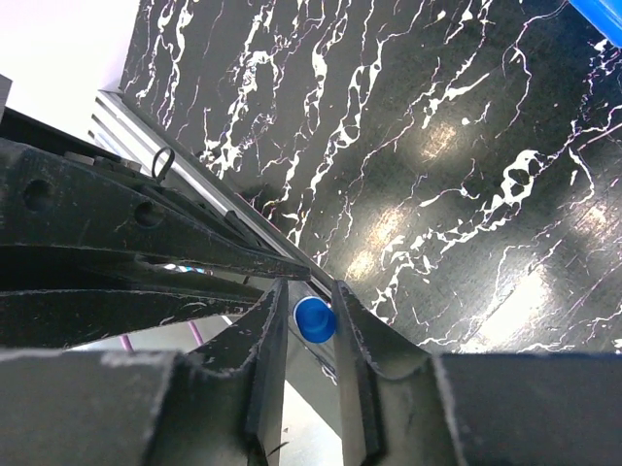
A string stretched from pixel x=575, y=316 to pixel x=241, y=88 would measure 39.8 cm.
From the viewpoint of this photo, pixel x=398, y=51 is 33.5 cm away.
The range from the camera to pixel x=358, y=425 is 7.3 cm.
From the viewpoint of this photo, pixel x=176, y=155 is 51.9 cm away.
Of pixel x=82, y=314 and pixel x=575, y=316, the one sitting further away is pixel x=575, y=316.
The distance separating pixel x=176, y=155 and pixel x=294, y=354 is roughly 30.9 cm.
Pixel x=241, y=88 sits 44.1 cm from the camera.
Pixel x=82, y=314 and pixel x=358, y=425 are 8.5 cm apart.
